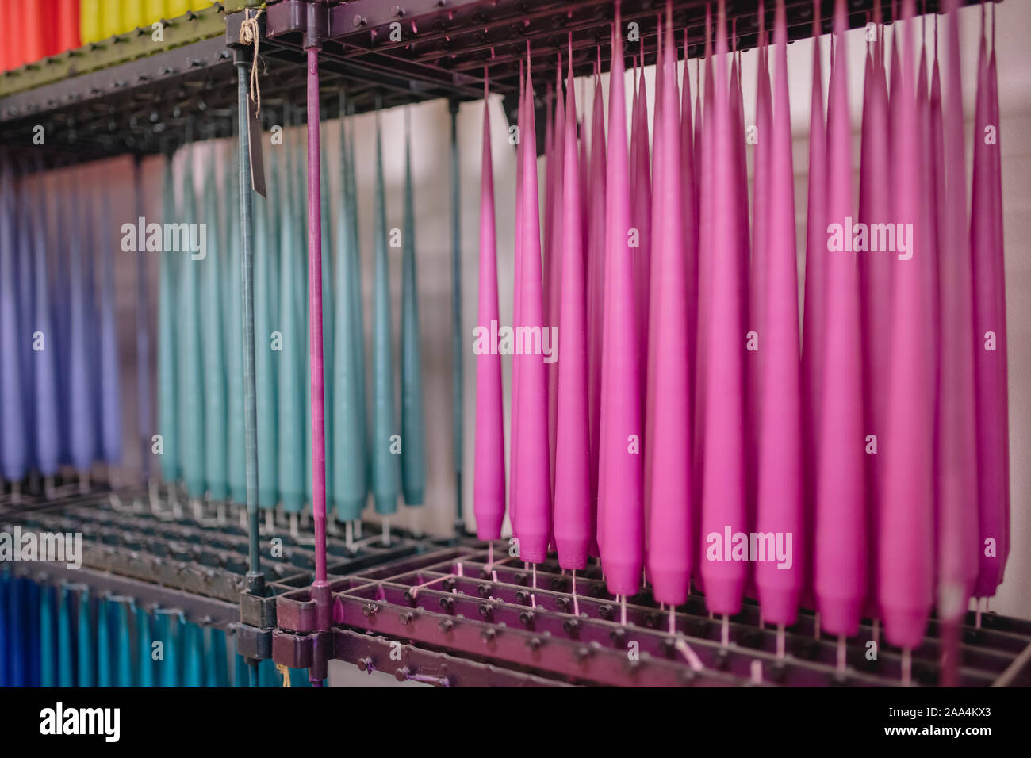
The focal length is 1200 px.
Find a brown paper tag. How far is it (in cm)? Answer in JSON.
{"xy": [256, 151], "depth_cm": 73.1}
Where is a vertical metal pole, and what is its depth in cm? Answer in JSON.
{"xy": [250, 338], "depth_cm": 73.3}
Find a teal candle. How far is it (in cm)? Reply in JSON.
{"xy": [347, 367], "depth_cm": 81.9}
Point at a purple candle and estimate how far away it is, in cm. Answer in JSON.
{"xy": [488, 361], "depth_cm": 72.7}
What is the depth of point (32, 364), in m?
1.061
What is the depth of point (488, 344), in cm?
72.2
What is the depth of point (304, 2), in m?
0.698
